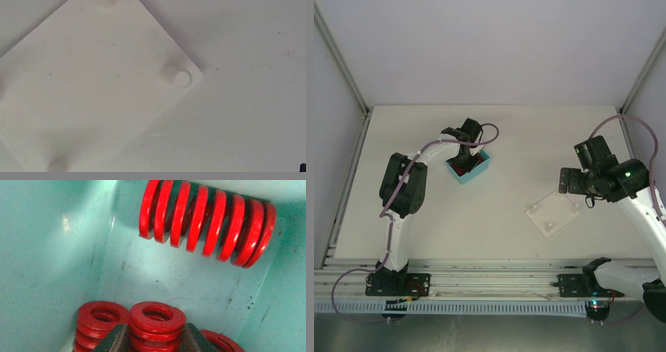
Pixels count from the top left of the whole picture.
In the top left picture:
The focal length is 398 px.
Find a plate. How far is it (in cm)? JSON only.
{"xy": [84, 72], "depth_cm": 32.1}
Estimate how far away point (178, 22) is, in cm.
32.9
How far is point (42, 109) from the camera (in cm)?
32.0
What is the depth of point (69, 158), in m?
0.319
